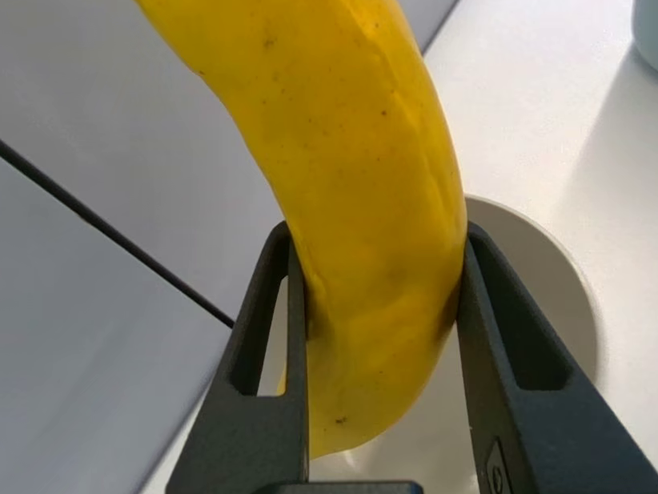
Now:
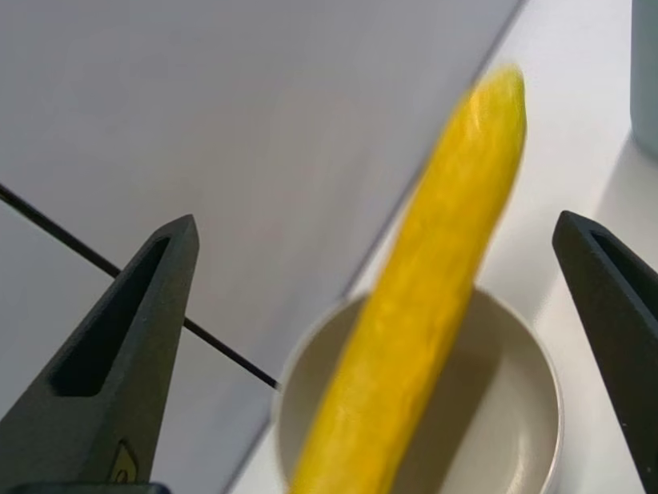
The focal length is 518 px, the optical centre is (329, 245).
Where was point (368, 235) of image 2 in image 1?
hidden
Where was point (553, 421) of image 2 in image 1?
hidden
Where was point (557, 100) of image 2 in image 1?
[550, 15]
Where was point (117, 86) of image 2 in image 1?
out of view
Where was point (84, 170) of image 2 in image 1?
out of view
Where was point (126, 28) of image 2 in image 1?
out of view
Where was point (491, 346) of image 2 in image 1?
hidden
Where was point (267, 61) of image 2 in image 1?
out of view
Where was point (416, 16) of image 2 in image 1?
out of view
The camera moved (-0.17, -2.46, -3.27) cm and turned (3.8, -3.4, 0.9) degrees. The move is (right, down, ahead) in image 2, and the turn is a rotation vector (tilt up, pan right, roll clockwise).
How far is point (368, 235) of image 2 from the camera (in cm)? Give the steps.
In image 1: hidden, so can't triangulate
Estimated depth: about 33.5 cm
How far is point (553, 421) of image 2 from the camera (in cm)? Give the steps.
In image 1: hidden, so can't triangulate
Estimated depth: about 23.3 cm
